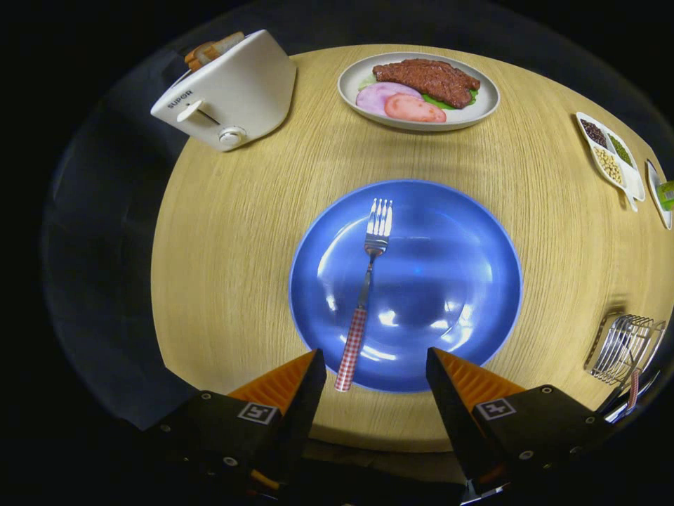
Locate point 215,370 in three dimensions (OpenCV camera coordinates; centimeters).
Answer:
(-20.3, 20.5, 28.1)

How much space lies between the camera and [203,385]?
29.7 cm

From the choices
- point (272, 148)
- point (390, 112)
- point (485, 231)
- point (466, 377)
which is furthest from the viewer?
point (272, 148)

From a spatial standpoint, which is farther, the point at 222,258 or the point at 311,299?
the point at 222,258

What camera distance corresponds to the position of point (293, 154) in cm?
25.2

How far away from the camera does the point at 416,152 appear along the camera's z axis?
21.0 centimetres

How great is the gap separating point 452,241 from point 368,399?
213 mm

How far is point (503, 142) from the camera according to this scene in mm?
180

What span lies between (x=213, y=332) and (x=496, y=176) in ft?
1.365

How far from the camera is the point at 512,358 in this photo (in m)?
0.161

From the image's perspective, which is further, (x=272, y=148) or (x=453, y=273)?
(x=272, y=148)

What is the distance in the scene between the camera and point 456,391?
7.8 centimetres

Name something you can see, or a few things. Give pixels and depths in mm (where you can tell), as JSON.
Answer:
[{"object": "white toaster", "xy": [227, 91]}, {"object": "fork", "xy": [364, 295], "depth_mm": 199}, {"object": "red checked handle", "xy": [633, 392]}, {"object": "blue plate", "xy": [452, 282], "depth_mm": 183}, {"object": "wire cutlery holder", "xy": [624, 348]}]

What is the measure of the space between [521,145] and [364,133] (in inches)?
7.39

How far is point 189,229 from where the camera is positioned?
0.980 ft

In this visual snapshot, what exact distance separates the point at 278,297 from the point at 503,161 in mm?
299

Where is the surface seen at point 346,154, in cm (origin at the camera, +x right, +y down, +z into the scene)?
(0.7, -12.4, 23.3)

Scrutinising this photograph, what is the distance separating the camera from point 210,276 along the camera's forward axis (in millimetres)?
279
